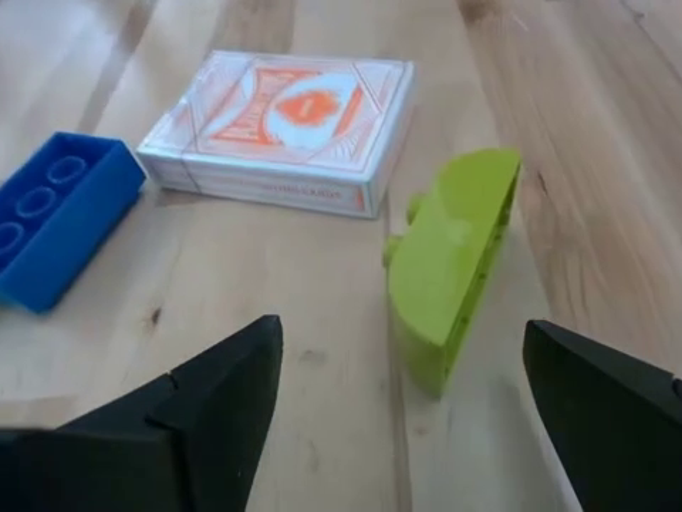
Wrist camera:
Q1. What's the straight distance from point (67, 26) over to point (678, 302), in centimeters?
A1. 35.1

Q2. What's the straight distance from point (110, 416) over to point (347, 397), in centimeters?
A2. 7.3

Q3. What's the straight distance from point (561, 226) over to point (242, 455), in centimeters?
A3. 11.8

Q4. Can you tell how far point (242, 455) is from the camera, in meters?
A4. 0.083

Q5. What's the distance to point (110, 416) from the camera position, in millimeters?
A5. 63

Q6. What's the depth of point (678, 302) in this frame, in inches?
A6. 4.9

